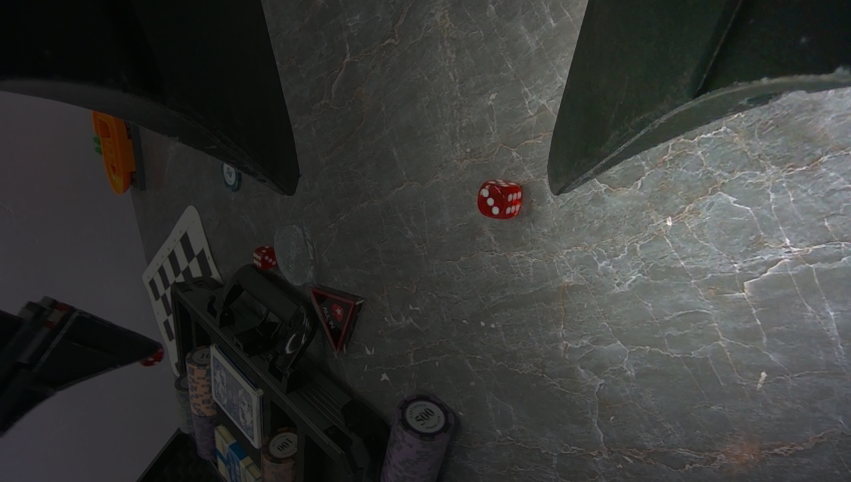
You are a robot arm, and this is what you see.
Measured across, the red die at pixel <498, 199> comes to 1 in.
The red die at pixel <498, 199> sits 9 in from the camera.
